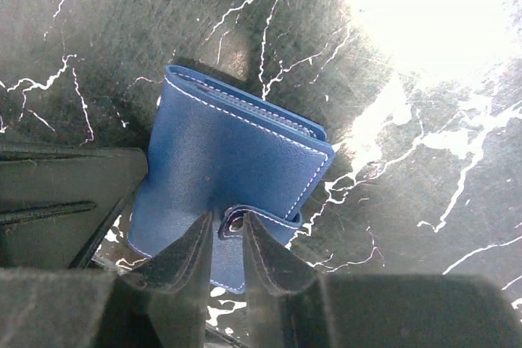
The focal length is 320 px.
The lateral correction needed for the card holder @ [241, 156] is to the right.
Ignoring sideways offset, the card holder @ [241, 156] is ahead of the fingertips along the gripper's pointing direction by 0.9 cm.
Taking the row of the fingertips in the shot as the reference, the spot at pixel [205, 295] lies below it.
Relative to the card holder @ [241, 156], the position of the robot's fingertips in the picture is lower.
